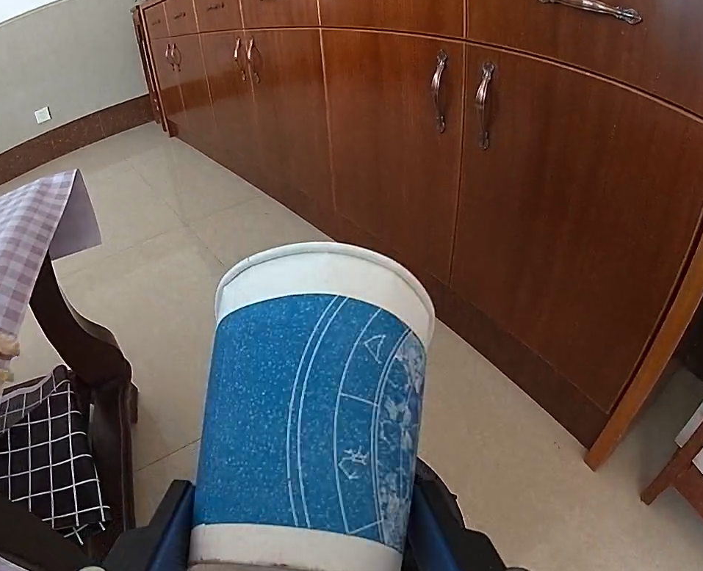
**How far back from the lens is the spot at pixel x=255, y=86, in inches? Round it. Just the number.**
47

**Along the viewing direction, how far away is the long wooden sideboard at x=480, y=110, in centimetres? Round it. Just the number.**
60

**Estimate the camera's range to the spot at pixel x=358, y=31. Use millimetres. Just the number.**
755

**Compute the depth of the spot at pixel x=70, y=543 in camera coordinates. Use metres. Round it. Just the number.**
0.31

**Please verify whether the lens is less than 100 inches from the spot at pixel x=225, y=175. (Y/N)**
Y

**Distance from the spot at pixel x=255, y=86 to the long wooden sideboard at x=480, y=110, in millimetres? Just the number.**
796

